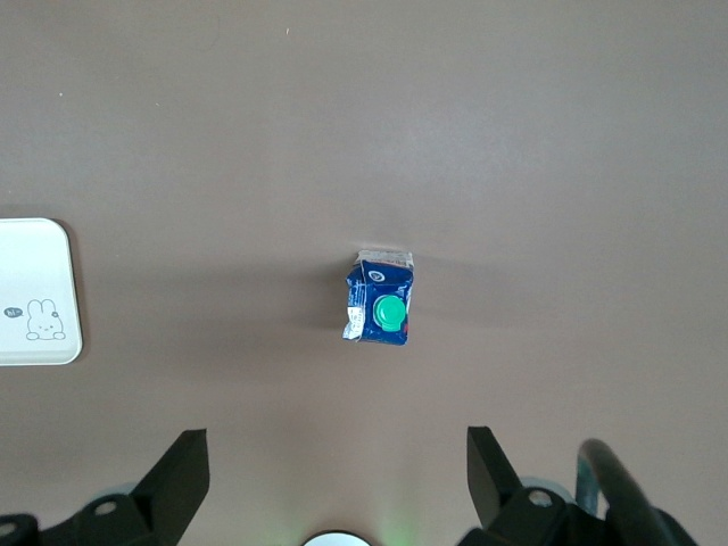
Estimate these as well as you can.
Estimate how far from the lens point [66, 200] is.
It's about 62.9 centimeters away.
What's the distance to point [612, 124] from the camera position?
It's about 59.2 centimeters away.
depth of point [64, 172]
Roughly 62.2 centimeters.
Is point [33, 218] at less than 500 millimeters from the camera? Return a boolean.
False
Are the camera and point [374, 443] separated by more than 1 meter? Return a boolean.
False
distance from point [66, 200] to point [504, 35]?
I'd say 65.2 centimeters.
